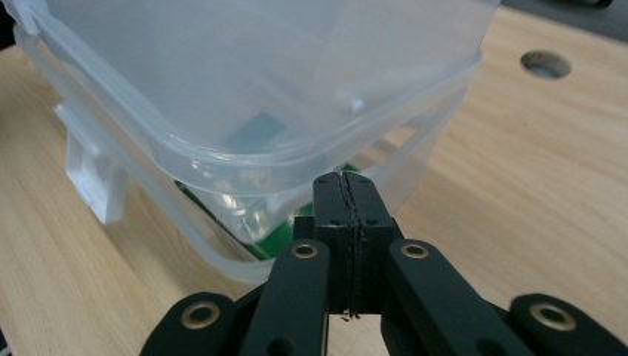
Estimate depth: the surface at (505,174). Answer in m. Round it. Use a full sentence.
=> The distance from the camera to the surface at (505,174) is 0.27 meters.
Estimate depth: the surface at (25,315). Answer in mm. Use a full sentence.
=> From the viewpoint of this photo, the surface at (25,315) is 228 millimeters away.
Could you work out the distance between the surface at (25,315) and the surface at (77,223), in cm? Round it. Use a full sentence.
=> The vector from the surface at (25,315) to the surface at (77,223) has a length of 7 centimeters.
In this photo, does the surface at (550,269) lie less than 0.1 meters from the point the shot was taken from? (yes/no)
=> No.
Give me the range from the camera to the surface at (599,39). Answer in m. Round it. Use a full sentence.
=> The surface at (599,39) is at a depth of 0.37 meters.
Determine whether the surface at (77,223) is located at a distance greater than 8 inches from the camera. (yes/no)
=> Yes.
